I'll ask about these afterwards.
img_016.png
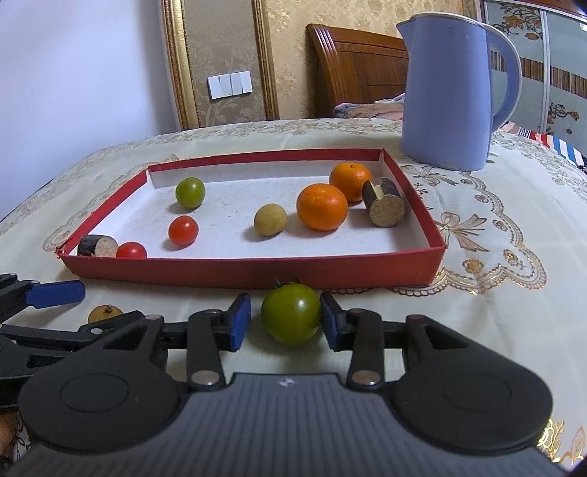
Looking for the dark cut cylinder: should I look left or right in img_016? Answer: right
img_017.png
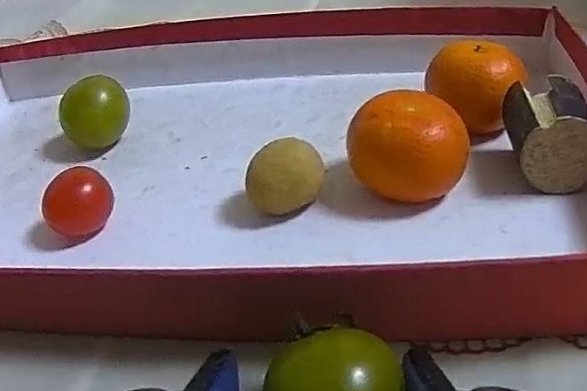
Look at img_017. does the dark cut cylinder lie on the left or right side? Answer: right
